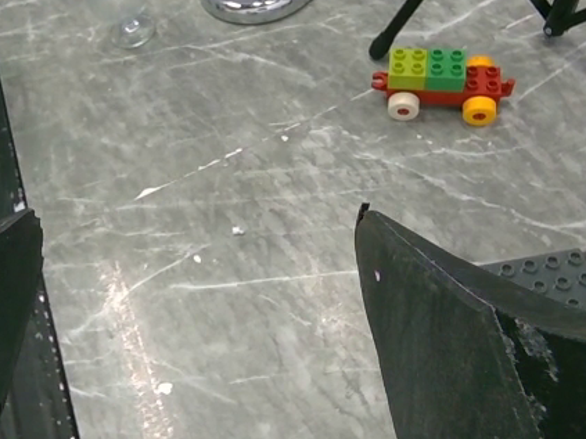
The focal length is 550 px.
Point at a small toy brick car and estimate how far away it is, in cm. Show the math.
Location: (423, 76)
Edge pixels: (373, 80), (511, 91)
Apparent size = sqrt((511 - 373)**2 + (91 - 80)**2) = 138 px
Physical size ~ 11.9 cm
Depth = focal length * physical size / apparent size = 550 * 11.9 / 138 = 47.4 cm
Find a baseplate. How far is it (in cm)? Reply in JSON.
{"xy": [571, 277], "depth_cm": 38.3}
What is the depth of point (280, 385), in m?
0.398
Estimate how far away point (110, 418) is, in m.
0.409
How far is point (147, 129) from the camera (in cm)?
56.1
